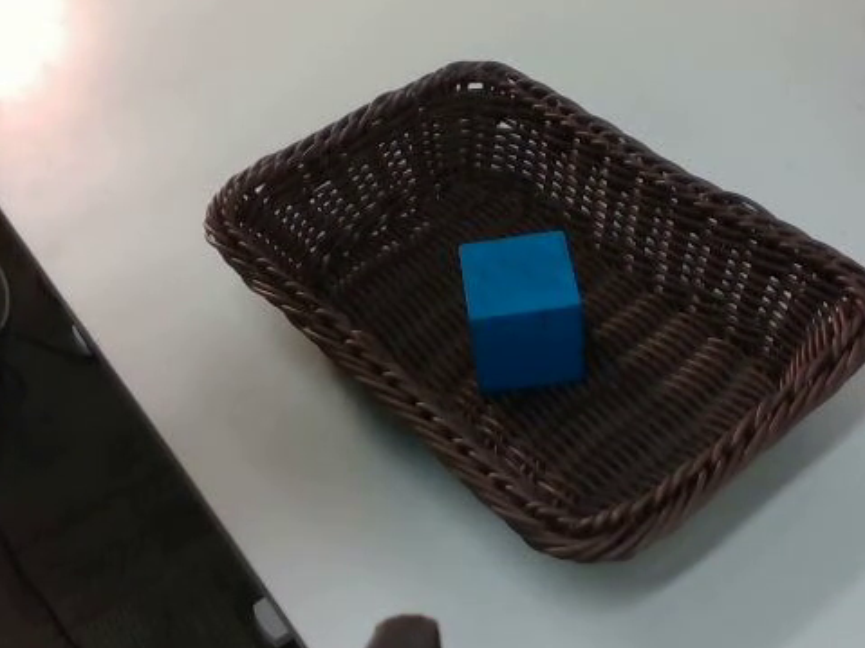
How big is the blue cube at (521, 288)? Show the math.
Actual span ~ 6.9 cm
Endpoints: (514, 236), (535, 385)
Span in pixels = sqrt((535 - 514)**2 + (385 - 236)**2) = 150 px
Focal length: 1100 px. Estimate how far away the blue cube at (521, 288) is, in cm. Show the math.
Depth = focal length * actual span / span in pixels = 1100 * 6.9 / 150 = 50.6 cm
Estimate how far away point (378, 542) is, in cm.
47.2
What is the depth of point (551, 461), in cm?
48.4
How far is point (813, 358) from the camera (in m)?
0.440
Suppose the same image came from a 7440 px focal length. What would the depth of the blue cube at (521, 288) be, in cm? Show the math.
Depth = focal length * actual span / span in pixels = 7440 * 6.9 / 150 = 342.2 cm
